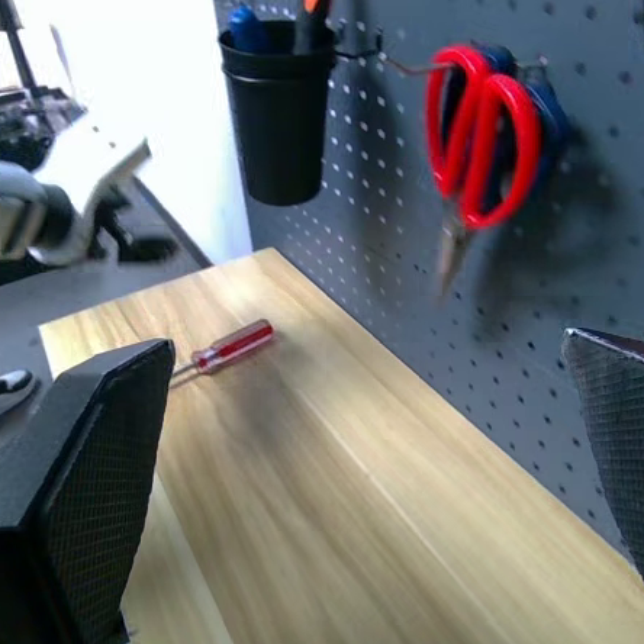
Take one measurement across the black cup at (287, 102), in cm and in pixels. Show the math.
True size ≈ 13.0 cm
Edge pixels: (273, 20), (305, 200)
Apparent size = sqrt((305 - 273)^2 + (200 - 20)^2) = 183 px
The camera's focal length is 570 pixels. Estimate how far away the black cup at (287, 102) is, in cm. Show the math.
Depth = focal length * true size / apparent size = 570 * 13.0 / 183 = 40.5 cm
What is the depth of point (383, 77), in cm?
41.5
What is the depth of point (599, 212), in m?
0.29
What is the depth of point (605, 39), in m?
0.26
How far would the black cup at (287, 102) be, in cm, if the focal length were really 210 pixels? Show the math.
Depth = focal length * true size / apparent size = 210 * 13.0 / 183 = 14.9 cm
